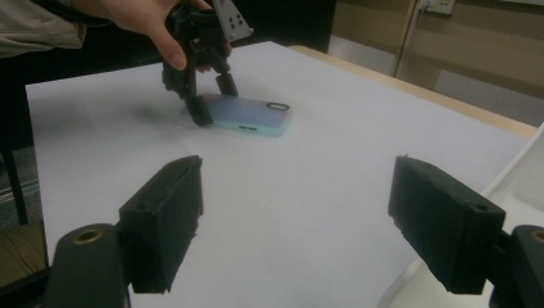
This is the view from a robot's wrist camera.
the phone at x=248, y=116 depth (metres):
0.378
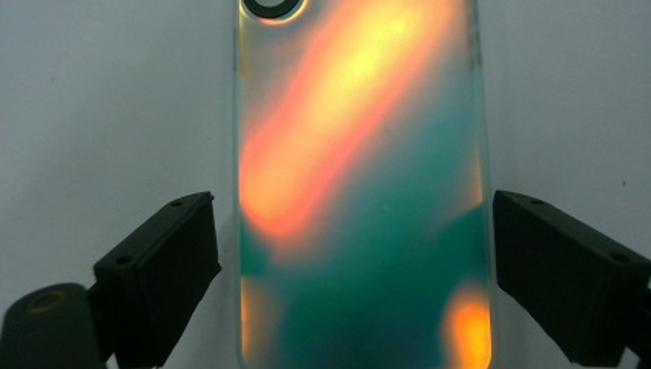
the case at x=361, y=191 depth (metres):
0.108
